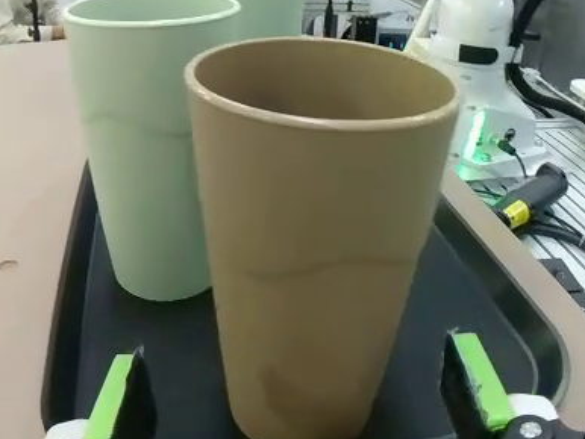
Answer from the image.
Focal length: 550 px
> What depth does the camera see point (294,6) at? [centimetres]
34.0 centimetres
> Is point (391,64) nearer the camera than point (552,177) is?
yes
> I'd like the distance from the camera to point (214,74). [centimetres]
17.8 centimetres
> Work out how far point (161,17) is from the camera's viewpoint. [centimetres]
28.1 centimetres
